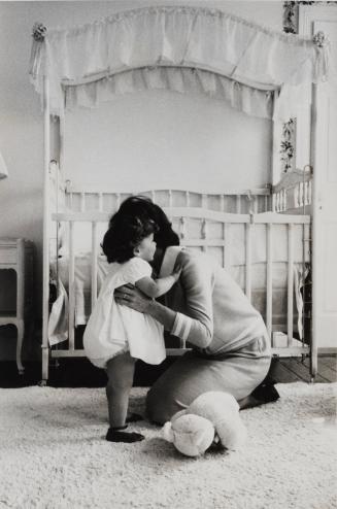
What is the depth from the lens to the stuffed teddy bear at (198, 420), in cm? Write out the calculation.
Edges: (161, 430), (245, 430)
True span parallel to the image plane ≈ 24.4 cm
Apparent span = 245 - 161 = 84 px
Focal length ≈ 510 px
Distance from the camera = focal length * true span / apparent span = 510 * 24.4 / 84 = 148.1 cm
